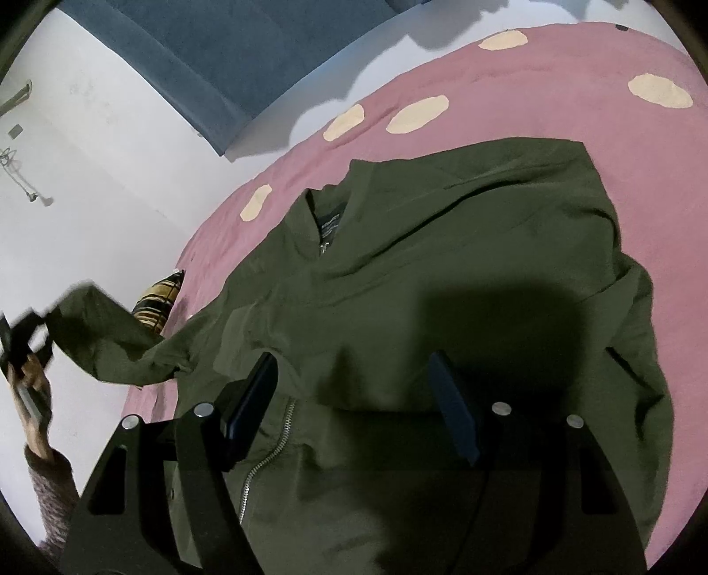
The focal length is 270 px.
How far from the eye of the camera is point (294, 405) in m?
0.211

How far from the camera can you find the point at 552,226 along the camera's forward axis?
0.129 meters

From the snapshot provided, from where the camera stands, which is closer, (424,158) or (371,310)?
(371,310)

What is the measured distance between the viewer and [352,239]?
10.64 inches

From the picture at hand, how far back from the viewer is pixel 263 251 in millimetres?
385

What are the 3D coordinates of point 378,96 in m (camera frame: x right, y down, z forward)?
(0.043, -0.375, 0.439)

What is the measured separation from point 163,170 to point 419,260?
1200 millimetres

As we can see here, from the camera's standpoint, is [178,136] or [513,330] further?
[178,136]

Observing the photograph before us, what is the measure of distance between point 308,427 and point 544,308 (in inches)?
7.07

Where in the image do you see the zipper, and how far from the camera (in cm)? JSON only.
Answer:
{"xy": [281, 444], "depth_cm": 19.0}

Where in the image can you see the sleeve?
(110, 340)

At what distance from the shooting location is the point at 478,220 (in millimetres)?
171

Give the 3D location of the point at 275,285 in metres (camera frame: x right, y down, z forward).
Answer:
(-0.097, -0.003, 0.321)

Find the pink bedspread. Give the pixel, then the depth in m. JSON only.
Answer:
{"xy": [531, 89], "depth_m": 0.215}

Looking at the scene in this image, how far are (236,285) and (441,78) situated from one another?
1.590 feet

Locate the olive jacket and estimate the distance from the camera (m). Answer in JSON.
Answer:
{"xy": [443, 274], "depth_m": 0.176}

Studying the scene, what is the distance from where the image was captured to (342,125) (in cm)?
47.3

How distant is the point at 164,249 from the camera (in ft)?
3.606

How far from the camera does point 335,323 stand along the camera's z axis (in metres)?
0.226

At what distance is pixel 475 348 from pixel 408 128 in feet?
1.075

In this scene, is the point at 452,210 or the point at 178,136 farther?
the point at 178,136
